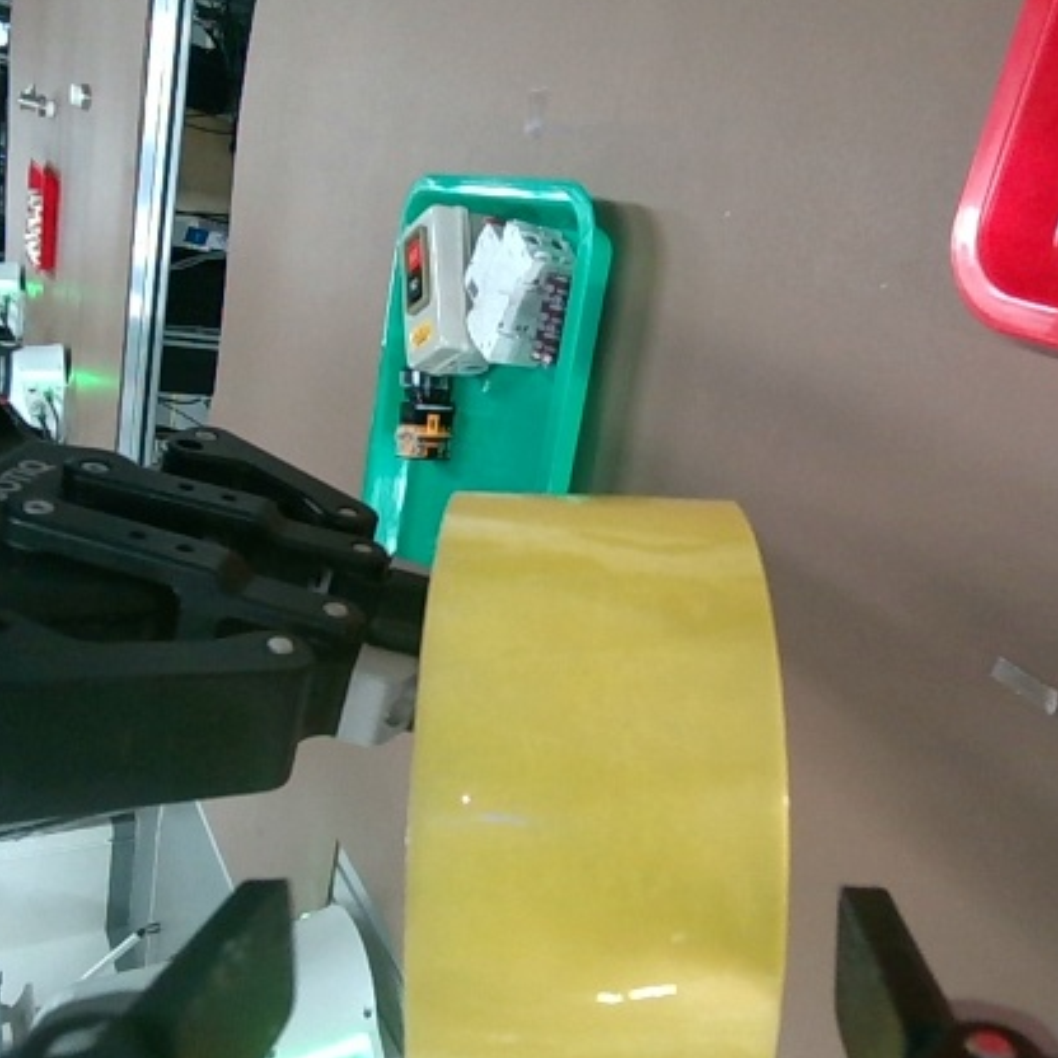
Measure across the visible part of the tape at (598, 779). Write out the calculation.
Actual size: about 5.0 cm
Opposite edges: (408, 821), (790, 831)
Apparent size = sqrt((790 - 408)^2 + (831 - 821)^2) = 382 px
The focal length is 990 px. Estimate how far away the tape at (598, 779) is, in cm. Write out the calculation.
Distance from the camera = focal length * actual size / apparent size = 990 * 5.0 / 382 = 13.0 cm
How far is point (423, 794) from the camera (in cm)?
13.0
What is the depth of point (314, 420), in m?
0.973
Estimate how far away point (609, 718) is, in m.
0.135
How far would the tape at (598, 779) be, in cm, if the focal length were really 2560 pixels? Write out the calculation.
Distance from the camera = focal length * actual size / apparent size = 2560 * 5.0 / 382 = 33.5 cm
